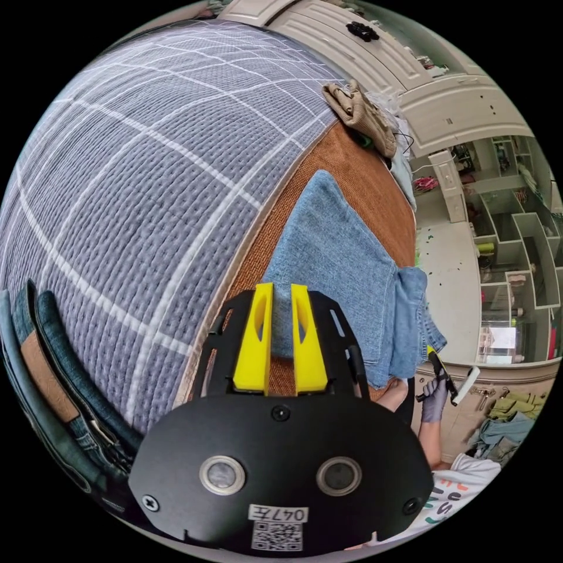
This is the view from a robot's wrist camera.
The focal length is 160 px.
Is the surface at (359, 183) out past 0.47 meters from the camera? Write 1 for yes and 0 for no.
1
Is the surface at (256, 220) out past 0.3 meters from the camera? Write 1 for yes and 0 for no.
1
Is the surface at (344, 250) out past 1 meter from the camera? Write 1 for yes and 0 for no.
0
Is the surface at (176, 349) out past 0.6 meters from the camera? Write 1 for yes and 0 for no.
0
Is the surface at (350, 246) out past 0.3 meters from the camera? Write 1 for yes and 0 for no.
1
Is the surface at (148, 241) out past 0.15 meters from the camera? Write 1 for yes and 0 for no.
1
